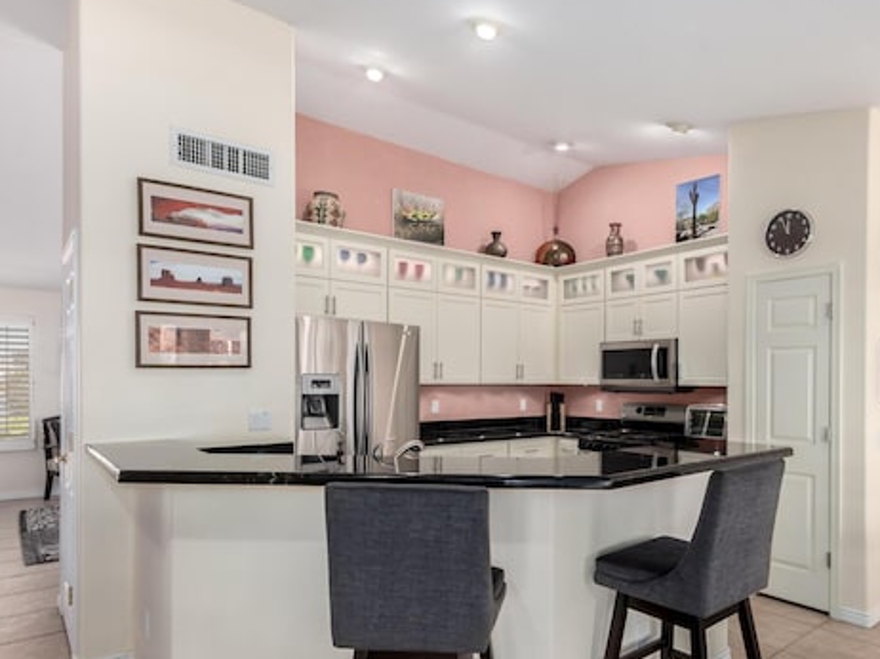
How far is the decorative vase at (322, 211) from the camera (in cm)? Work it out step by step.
Edge pixels: (303, 214), (346, 214)
Physical size ≈ 29.4 cm
Size in pixels = 346 - 303 = 43 px
Focal length ≈ 610 px
Depth = focal length * physical size / size in pixels = 610 * 29.4 / 43 = 417.1 cm
